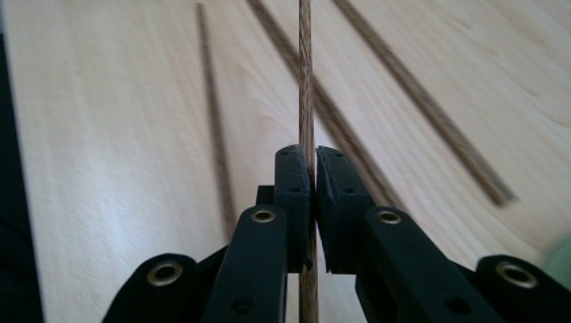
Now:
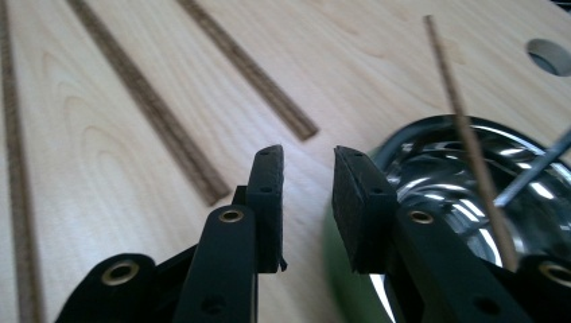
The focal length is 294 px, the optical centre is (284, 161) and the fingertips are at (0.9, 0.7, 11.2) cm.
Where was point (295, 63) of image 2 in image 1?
[479, 118]
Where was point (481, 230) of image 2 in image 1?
out of view
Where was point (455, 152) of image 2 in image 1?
out of view
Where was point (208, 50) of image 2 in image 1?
[392, 89]
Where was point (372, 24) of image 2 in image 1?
[552, 87]
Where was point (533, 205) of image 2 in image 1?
out of view
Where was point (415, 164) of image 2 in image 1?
out of view
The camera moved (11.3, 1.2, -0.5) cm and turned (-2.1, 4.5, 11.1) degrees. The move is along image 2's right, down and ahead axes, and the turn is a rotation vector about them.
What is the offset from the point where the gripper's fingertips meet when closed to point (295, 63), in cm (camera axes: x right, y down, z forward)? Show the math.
Match in image 1: (479, 118)
Lens distortion: small
With the camera's turn undone = (479, 118) rotated by (2.1, -4.5, -11.1) degrees = (437, 76)
Disparity in x = 437 - 295 = 142 px
Pixels from centre = 437 - 284 = 153 px
Depth = (focal length · move right - pixels from centre · move ahead) / disparity = (294 · 11.3 - 153 · (-0.5)) / 142 = (3322.2 - (-76.5)) / 142 = 3398.7 / 142 = 23.9 cm
Right of the camera = (x - centre x) · depth / focal length = (295 - 284) · 23.9 / 294 = 0.9 cm
Down from the camera = (y - centre y) · depth / focal length = (63 - 161) · 23.9 / 294 = -8.0 cm
From the fingertips = (right, down, depth) - fingertips = (0.9, -8.0, 23.9) - (0.9, 0.7, 11.2) = (0.0, -8.7, 12.7) cm
Between the fingers? no
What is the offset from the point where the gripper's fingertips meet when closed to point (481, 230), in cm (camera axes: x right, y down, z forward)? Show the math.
Match in image 1: out of view, so can't triangulate
Depth by eye ≈ 17.2 cm
Right of the camera = (x - centre x) · depth / focal length = (481 - 284) · 17.2 / 294 = 11.5 cm
Down from the camera = (y - centre y) · depth / focal length = (230 - 161) · 17.2 / 294 = 4.0 cm
From the fingertips = (right, down, depth) - fingertips = (11.5, 4.0, 17.2) - (0.9, 0.7, 11.2) = (10.6, 3.3, 6.0) cm
Between the fingers? no
